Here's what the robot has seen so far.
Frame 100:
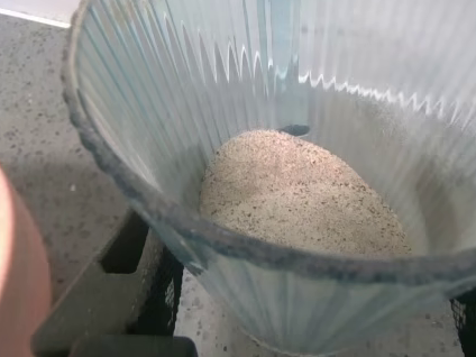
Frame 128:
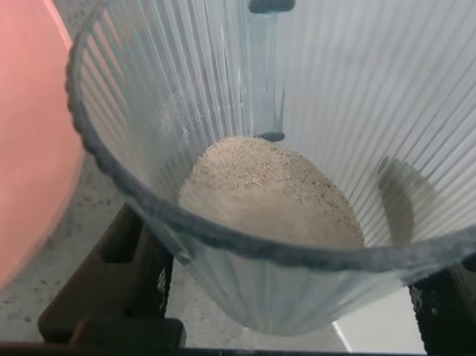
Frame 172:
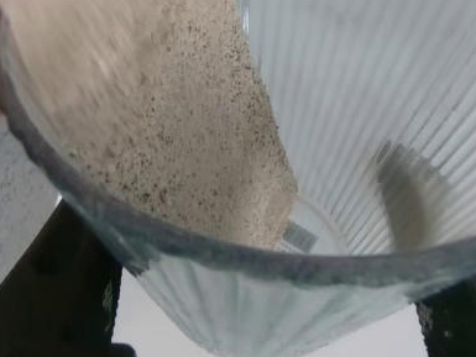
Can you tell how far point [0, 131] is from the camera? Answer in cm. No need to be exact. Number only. 22
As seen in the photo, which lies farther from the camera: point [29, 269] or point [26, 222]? point [26, 222]
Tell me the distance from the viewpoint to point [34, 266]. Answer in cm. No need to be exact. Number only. 8
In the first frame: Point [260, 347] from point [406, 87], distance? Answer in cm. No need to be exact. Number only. 12
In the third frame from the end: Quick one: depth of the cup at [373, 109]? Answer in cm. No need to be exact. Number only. 14
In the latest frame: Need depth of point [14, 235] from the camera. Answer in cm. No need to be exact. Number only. 30
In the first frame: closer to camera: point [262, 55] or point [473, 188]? point [473, 188]
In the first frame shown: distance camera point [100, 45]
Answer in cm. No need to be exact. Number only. 8
